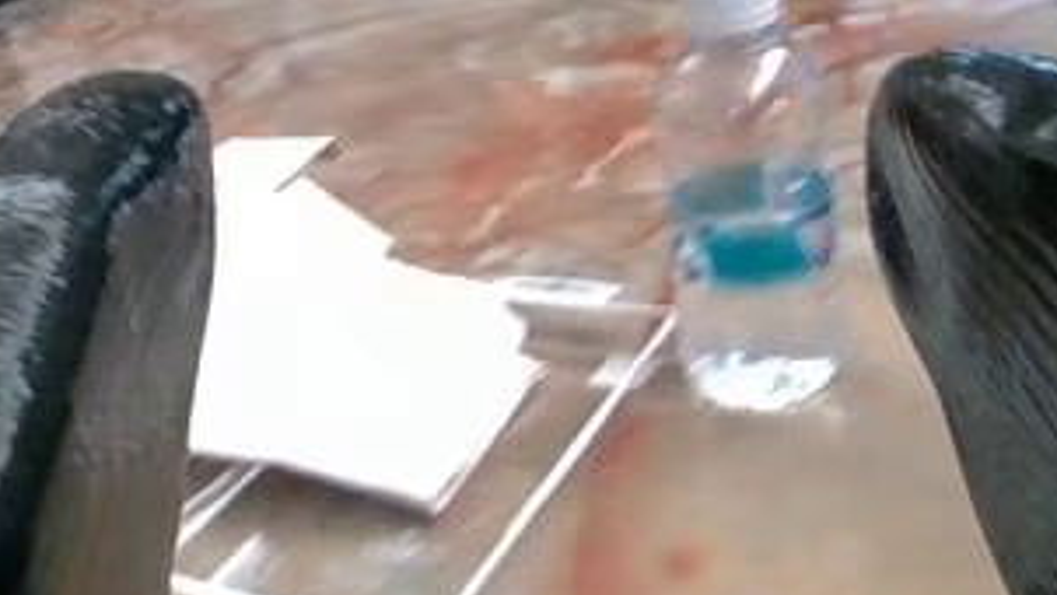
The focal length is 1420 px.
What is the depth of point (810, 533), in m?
0.38
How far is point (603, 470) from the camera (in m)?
0.42
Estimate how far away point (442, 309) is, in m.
0.46
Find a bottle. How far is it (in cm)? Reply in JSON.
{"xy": [740, 99], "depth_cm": 40.7}
